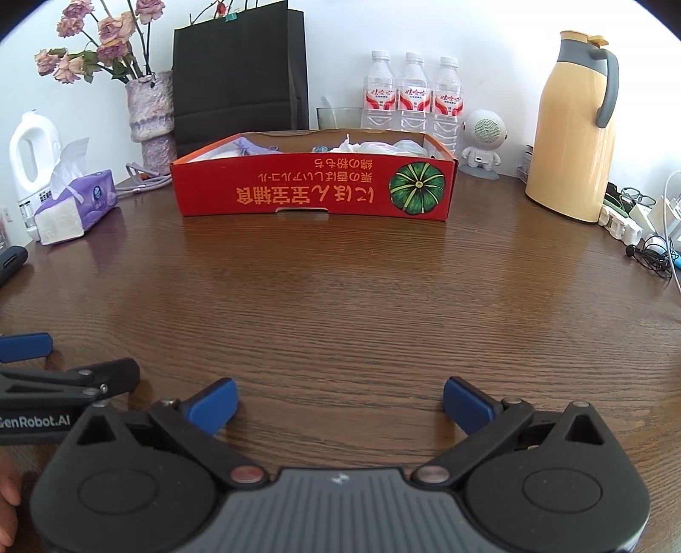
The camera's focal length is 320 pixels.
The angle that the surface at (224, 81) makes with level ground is 87 deg.
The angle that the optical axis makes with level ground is 33 deg.
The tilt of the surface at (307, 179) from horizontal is 88 deg.
